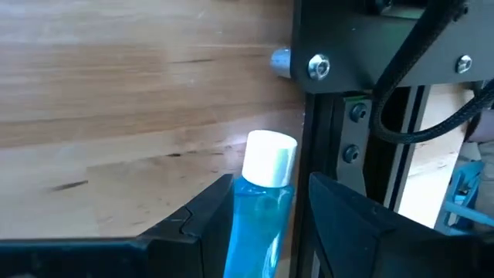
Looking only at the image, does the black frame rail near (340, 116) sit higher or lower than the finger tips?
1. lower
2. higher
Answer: 2. higher
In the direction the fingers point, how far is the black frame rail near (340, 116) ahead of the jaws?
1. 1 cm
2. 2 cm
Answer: 1. 1 cm
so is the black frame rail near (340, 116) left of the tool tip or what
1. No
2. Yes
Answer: 1. No
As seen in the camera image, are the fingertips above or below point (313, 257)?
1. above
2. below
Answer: 1. above
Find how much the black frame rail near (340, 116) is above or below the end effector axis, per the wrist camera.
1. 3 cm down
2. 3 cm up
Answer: 2. 3 cm up
